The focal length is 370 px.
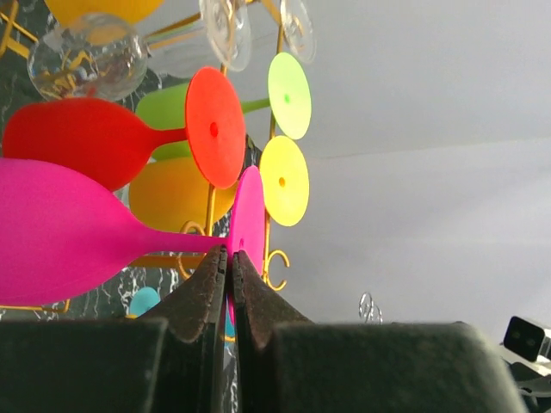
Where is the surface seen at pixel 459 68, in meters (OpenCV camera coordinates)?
(0.328, -0.248, 0.705)

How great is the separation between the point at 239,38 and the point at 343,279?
82.1cm

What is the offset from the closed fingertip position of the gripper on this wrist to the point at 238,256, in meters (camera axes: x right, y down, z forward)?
(0.006, -0.002, -0.021)

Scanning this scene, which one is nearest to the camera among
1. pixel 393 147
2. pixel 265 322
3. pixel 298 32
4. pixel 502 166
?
pixel 265 322

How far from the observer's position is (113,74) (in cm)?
27.8

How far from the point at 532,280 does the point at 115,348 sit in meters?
0.967

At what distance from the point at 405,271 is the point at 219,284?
0.908 m

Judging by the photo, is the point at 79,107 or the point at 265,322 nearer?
the point at 265,322

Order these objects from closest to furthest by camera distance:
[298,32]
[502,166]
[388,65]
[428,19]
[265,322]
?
[265,322] < [298,32] < [428,19] < [388,65] < [502,166]

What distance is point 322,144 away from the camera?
103.2cm

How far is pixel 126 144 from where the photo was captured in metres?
0.248

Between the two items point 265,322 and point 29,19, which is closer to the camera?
point 265,322

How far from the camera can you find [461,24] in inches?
23.85

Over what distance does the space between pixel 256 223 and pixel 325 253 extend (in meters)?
0.879

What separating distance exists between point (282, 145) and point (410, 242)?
725mm

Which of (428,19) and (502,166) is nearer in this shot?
(428,19)

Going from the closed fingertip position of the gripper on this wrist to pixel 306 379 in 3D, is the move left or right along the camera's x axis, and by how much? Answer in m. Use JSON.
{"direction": "right", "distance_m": 0.021}

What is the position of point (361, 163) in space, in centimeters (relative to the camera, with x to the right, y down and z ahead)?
(23.4, -12.0, 106.5)

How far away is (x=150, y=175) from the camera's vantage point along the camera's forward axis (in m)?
0.364

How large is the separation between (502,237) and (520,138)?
0.238 metres

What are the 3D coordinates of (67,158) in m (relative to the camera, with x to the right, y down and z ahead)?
(-0.146, -0.034, 0.246)

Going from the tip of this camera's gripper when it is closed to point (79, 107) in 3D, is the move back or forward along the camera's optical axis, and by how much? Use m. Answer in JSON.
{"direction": "forward", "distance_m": 0.102}

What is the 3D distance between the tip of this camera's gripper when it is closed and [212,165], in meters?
0.092

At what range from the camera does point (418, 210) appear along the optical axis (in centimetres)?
96.0

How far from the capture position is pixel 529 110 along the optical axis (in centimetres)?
81.2

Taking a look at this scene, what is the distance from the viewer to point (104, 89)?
0.284m

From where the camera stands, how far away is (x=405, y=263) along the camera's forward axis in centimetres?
94.0
